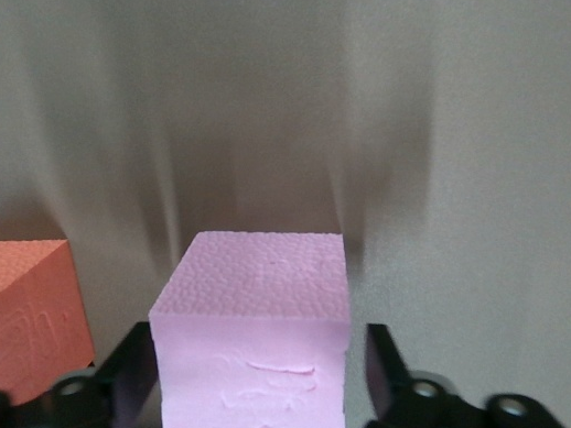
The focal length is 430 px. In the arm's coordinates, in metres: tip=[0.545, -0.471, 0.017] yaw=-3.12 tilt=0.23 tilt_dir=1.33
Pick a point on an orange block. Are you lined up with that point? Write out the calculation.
Orange block: at (9, 319)
Spot straight below the gripper: (261, 354)
Gap right in the picture ≈ -0.088 m
Gap up in the picture ≈ 0.022 m
Picture right, in the arm's axes = (cos(yaw), sin(yaw)) = (cos(-3.12), sin(-3.12)) = (-1.000, -0.022)
Picture up, in the arm's axes = (-sin(yaw), cos(yaw)) = (0.022, -1.000)
Move = gap right × picture right + gap up × picture up = -0.088 × (-1.000, -0.022) + 0.022 × (0.022, -1.000) = (0.088, -0.020) m
Goal = tip + move = (0.545, -0.471) + (0.088, -0.020) = (0.633, -0.491) m
Length of the move = √(0.088² + (-0.020)²) = 0.090 m
Lined up (within 0.02 m)? 0.090 ≥ 0.02, so no
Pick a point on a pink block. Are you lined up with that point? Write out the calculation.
Pink block: at (251, 315)
Spot straight below the gripper: (261, 354)
Gap right in the picture ≈ 0.003 m
Gap up in the picture ≈ 0.040 m
Picture right, in the arm's axes = (cos(yaw), sin(yaw)) = (cos(-3.12), sin(-3.12)) = (-1.000, -0.022)
Picture up, in the arm's axes = (-sin(yaw), cos(yaw)) = (0.022, -1.000)
Move = gap right × picture right + gap up × picture up = 0.003 × (-1.000, -0.022) + 0.040 × (0.022, -1.000) = (-0.002, -0.040) m
Goal = tip + move = (0.545, -0.471) + (-0.002, -0.040) = (0.543, -0.511) m
Length of the move = √((-0.002)² + (-0.040)²) = 0.040 m
Lined up (within 0.02 m)? 0.040 ≥ 0.02, so no
